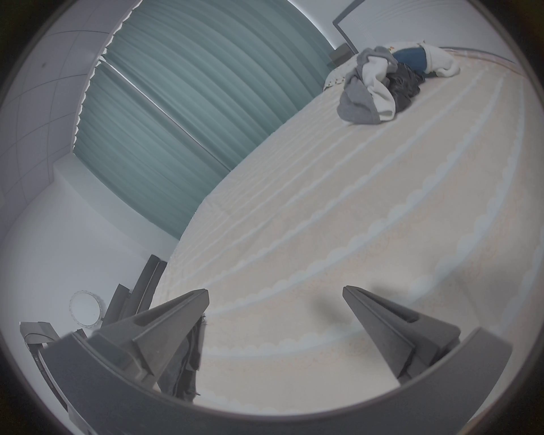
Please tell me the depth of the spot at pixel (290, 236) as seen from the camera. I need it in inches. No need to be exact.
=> 9
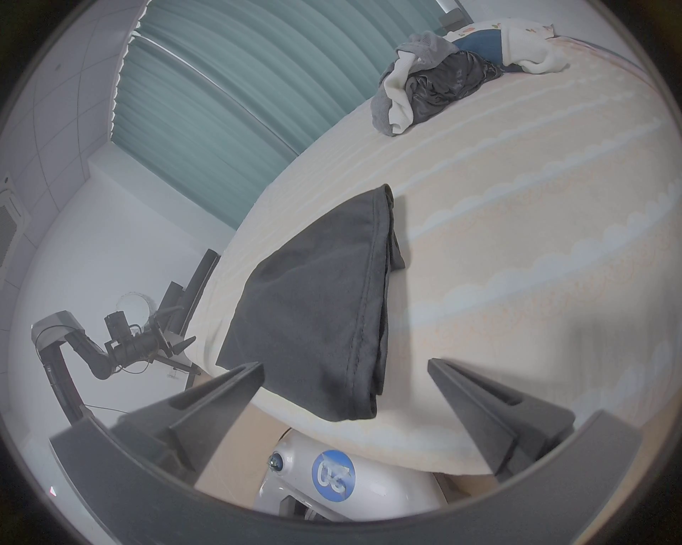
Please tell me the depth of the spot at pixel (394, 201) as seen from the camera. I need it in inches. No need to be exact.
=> 8
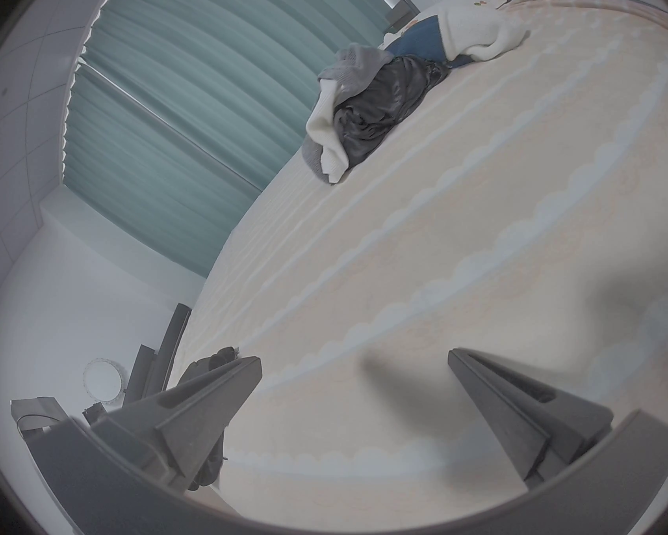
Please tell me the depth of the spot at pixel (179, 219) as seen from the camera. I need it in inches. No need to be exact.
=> 73
